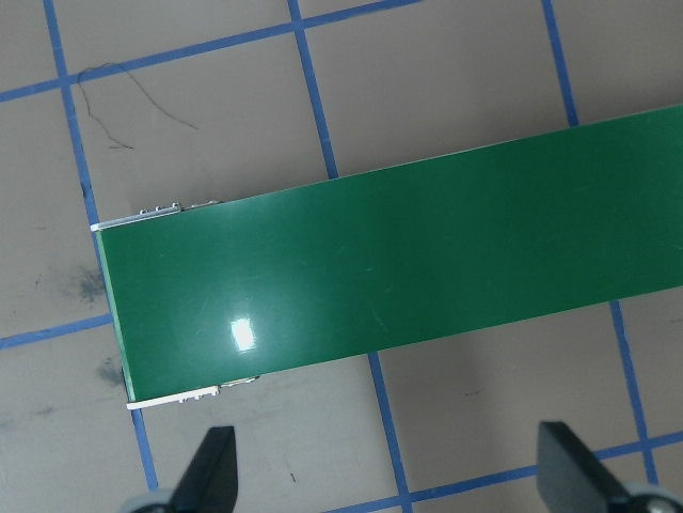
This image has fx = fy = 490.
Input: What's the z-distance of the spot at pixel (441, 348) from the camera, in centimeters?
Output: 48.7 centimeters
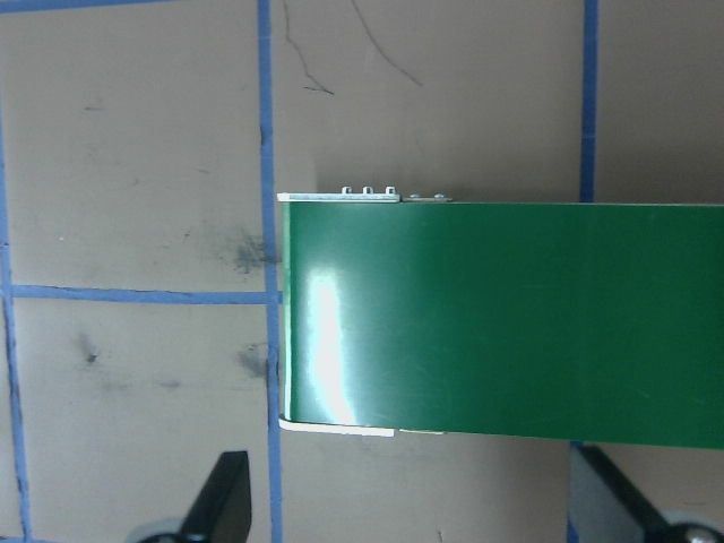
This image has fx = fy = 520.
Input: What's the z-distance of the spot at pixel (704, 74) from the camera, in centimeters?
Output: 36.8 centimeters
